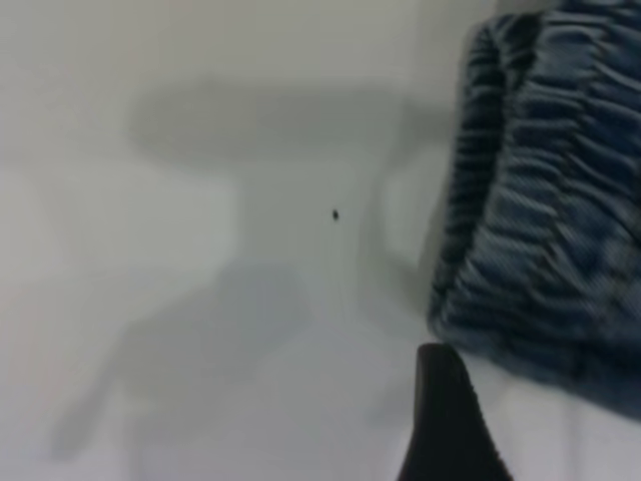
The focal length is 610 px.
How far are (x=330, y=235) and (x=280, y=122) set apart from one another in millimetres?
60

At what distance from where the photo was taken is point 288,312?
29.3 cm

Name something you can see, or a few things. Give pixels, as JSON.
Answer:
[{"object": "ruffled waistband", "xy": [546, 200]}]

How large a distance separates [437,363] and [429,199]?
192mm

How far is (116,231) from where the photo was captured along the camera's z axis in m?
0.288

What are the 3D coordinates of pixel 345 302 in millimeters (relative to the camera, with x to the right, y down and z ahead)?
(8, 26, 294)

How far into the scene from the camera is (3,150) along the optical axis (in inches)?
11.24

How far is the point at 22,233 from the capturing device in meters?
0.283

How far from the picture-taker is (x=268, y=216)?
29.4 cm

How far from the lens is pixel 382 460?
0.946 ft

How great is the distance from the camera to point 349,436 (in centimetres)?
28.8

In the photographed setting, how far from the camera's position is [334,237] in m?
0.296

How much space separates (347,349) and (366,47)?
0.148 metres

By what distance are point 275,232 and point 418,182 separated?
0.074 m

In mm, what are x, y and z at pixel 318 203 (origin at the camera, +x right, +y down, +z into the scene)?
(-4, -21, 296)
